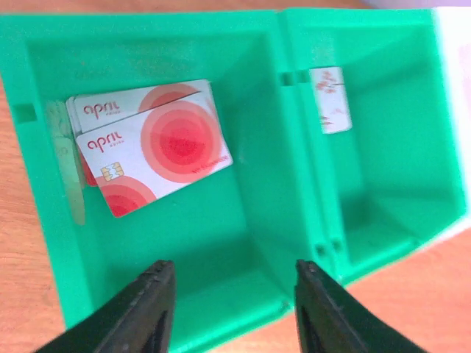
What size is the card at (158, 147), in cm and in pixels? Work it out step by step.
Real span ≈ 8.8 cm
Edge pixels: (95, 178), (217, 120)
Span in pixels = √((217 − 95)² + (178 − 120)²) = 135 px
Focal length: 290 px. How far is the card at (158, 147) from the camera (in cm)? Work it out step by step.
Distance = focal length × real span ÷ span in pixels = 290 × 8.8 ÷ 135 = 18.9 cm
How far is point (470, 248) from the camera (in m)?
0.326
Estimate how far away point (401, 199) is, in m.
0.231
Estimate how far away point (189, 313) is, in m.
0.179
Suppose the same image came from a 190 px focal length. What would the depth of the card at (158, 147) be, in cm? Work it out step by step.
Distance = focal length × real span ÷ span in pixels = 190 × 8.8 ÷ 135 = 12.4 cm
